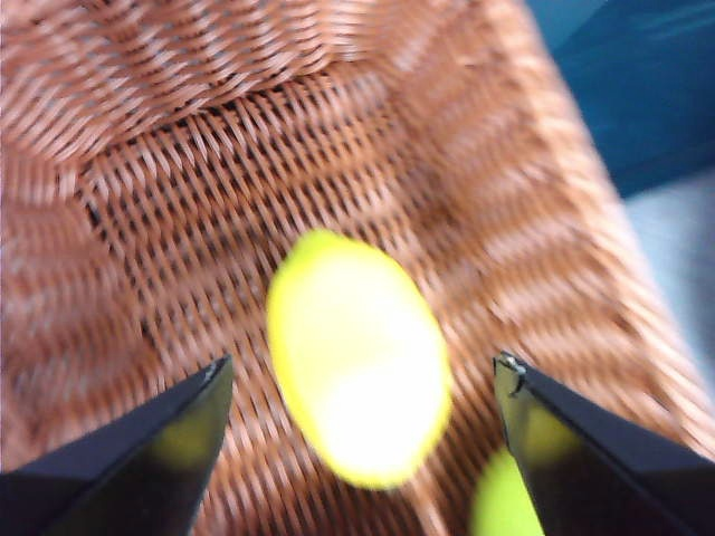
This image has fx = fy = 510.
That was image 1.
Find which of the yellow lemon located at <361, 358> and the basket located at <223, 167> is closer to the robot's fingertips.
yellow lemon
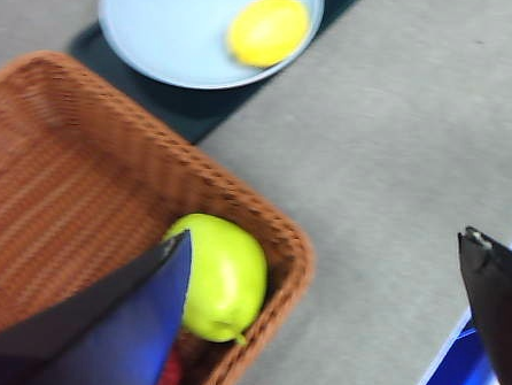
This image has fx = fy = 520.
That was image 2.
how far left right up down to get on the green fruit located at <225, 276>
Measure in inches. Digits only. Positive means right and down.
(-3, +5)
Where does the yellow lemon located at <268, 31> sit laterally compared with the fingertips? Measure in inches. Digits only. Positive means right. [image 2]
-2
